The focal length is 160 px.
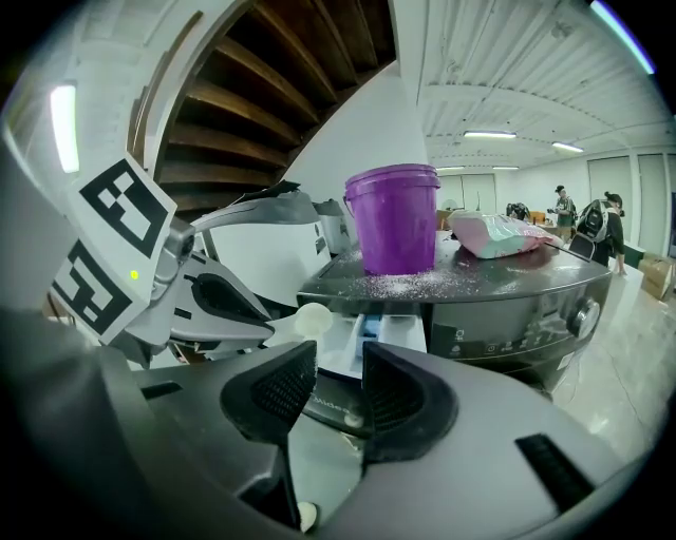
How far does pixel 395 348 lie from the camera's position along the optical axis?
90 mm

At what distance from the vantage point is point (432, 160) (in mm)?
3840

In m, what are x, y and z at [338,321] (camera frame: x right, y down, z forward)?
(0.000, 0.092, 0.254)

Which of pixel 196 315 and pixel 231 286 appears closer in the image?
pixel 196 315

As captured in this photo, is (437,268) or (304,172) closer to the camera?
(437,268)

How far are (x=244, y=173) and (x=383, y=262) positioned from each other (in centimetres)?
165.9

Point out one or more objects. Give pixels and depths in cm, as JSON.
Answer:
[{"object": "small white spoon", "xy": [312, 319], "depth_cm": 17.9}, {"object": "drawer", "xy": [355, 343], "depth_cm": 20.6}]

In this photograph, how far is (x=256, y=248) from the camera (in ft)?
1.44

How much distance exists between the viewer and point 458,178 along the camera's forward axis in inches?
167.50

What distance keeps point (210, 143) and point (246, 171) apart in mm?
559

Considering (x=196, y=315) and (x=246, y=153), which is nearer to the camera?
(x=196, y=315)

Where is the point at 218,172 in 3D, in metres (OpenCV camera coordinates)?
(-0.993, -0.763, 1.023)

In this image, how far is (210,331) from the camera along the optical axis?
0.315 feet

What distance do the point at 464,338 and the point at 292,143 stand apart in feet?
6.12

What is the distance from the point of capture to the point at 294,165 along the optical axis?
1.54m

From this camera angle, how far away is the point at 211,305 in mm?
137

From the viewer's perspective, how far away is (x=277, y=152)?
1.39m

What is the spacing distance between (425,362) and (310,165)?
6.022ft
